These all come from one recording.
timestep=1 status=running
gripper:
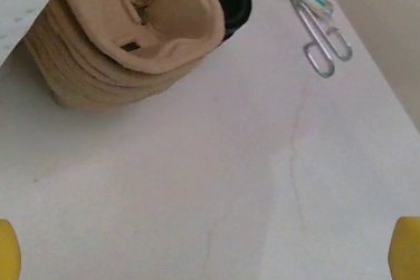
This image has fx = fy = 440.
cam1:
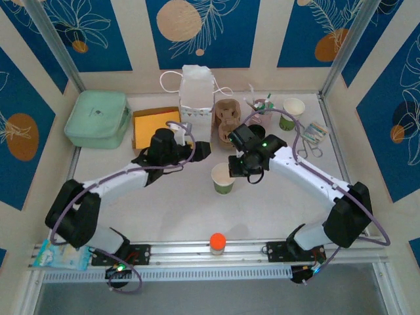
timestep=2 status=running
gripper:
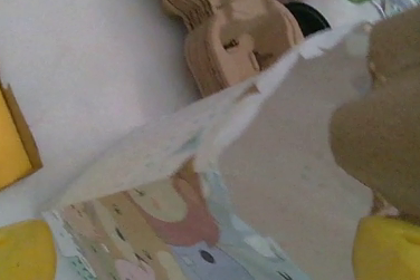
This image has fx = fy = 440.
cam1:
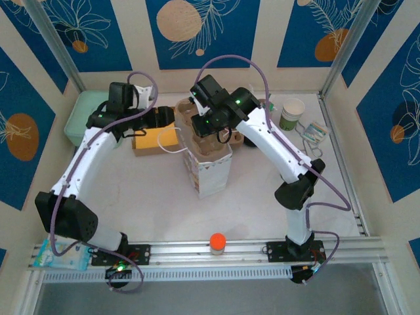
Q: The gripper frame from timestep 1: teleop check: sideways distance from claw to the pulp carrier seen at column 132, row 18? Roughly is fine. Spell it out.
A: left by four centimetres
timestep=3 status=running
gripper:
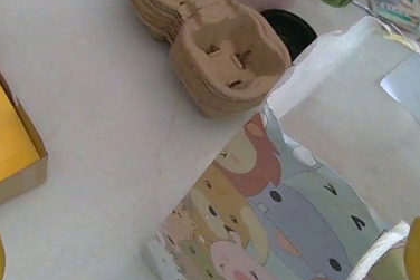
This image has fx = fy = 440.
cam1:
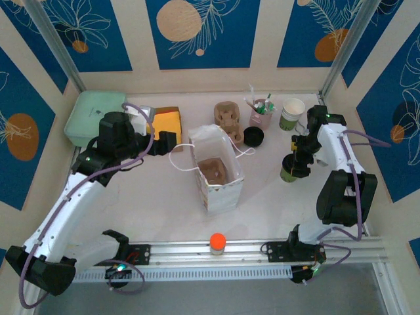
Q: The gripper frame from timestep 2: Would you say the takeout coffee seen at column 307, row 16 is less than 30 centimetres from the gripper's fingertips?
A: no
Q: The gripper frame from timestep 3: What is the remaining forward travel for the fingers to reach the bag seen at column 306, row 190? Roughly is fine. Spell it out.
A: seven centimetres
